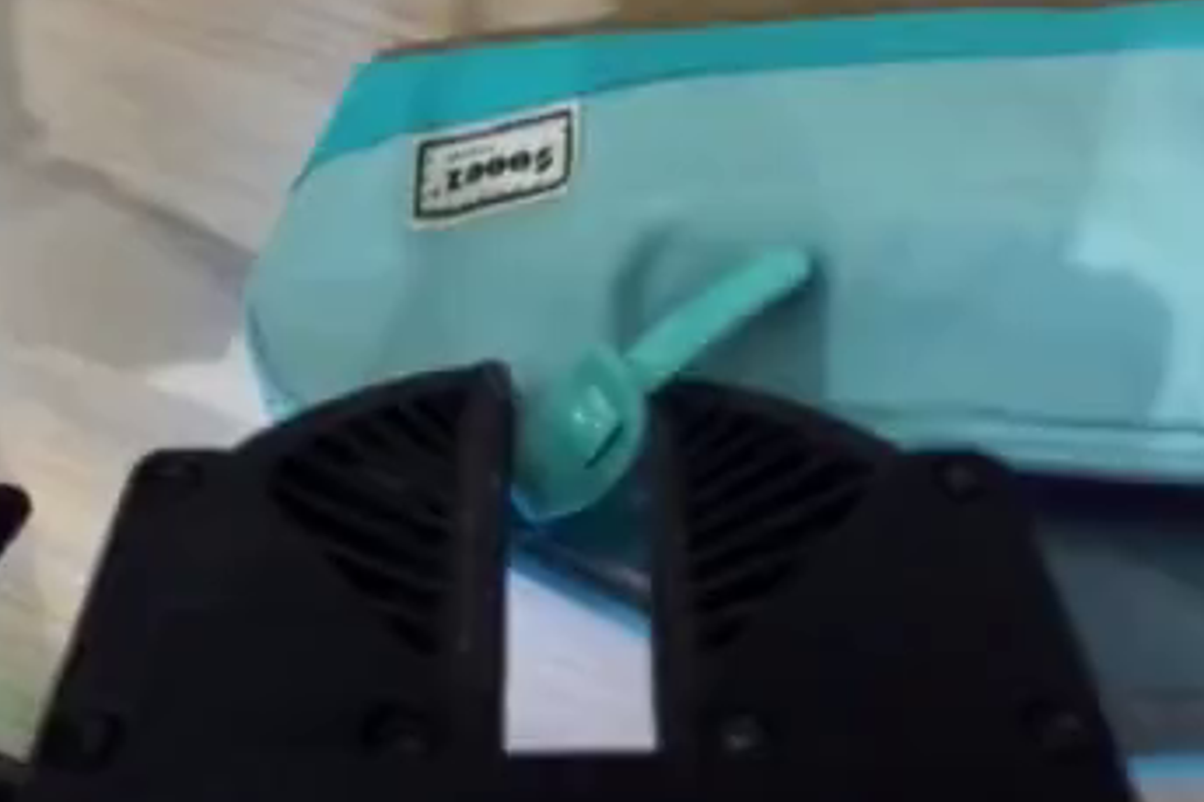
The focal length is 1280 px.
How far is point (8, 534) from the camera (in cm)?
21.6
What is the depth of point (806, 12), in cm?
25.4
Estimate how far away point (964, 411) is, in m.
0.20
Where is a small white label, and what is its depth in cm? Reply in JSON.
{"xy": [495, 169], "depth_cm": 23.3}
